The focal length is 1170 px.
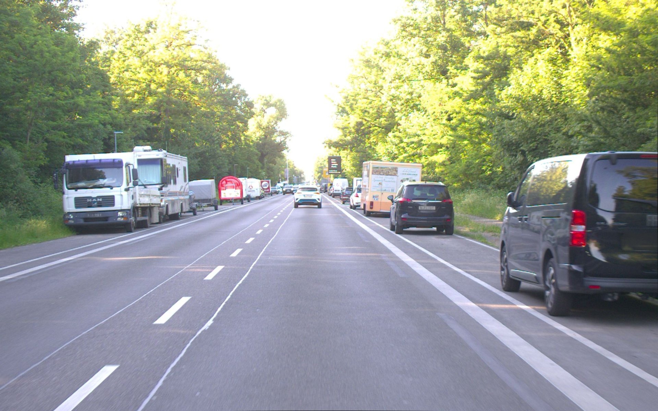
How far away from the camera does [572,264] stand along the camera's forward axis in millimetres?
13027

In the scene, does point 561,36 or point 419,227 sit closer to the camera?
point 419,227

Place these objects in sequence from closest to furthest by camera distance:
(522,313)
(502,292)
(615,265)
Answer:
(615,265), (522,313), (502,292)

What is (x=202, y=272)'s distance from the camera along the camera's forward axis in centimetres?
1995

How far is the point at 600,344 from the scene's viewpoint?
11.5m

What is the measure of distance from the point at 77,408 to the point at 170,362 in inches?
83.4

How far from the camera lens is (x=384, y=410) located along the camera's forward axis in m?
8.02

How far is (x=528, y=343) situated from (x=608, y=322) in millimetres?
2337

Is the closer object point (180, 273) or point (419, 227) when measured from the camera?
point (180, 273)

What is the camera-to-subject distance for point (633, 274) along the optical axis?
12714mm

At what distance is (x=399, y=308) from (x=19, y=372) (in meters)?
5.97

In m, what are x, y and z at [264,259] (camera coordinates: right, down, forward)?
(-1.26, 1.17, 23.89)

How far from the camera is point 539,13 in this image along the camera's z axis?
54.1m

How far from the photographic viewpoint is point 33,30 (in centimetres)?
5877

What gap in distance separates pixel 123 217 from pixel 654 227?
96.6 feet

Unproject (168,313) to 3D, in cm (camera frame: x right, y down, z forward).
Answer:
(-187, 132, 1381)

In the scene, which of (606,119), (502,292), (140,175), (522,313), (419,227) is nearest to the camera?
(522,313)

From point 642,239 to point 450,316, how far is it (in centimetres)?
242

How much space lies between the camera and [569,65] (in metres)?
48.0

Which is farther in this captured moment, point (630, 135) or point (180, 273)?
point (630, 135)

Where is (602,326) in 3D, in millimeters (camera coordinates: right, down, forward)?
(3041, 1377, 12966)

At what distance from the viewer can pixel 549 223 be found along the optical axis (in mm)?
14335

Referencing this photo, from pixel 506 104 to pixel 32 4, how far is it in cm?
2419
